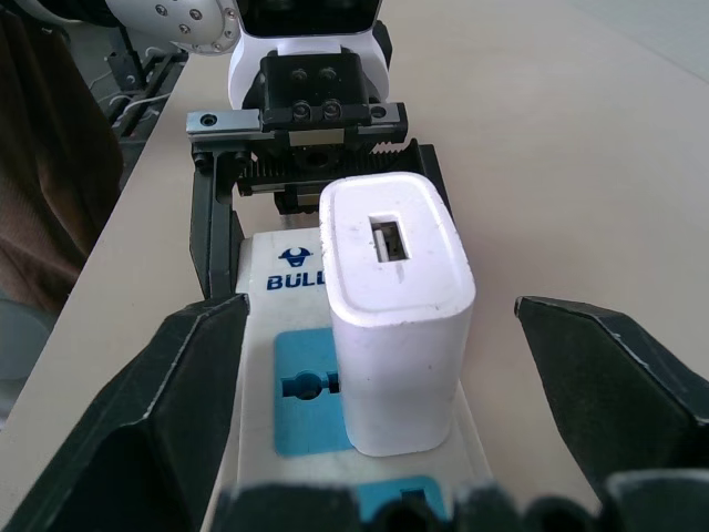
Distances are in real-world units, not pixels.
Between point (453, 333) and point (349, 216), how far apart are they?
0.032 m

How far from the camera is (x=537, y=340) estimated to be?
9.2 centimetres

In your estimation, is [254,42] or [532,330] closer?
[532,330]

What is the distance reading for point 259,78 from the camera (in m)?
0.154

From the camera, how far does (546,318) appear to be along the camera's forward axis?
88mm

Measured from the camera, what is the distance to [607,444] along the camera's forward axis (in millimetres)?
73

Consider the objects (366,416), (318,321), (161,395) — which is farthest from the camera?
(318,321)

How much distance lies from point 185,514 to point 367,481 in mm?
40

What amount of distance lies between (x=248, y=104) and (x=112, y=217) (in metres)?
0.102

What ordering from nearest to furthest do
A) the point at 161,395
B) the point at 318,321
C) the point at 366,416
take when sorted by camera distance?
the point at 161,395 < the point at 366,416 < the point at 318,321

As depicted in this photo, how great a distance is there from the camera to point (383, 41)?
0.196 meters

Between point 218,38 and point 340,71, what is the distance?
0.131m

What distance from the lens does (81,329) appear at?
169 millimetres

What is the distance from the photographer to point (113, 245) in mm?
201

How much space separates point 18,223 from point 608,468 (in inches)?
34.85

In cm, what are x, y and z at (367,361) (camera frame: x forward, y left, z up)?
(7.8, -0.3, -1.7)

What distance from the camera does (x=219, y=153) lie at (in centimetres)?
14.8

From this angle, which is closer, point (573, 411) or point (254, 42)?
point (573, 411)

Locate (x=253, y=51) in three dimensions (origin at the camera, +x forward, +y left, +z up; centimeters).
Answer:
(15.4, 3.4, 7.6)

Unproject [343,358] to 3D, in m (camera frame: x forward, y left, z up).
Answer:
(0.080, 0.001, -0.017)

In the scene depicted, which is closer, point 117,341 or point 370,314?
point 370,314

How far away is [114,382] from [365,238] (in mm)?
49

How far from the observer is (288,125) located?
14.6 cm
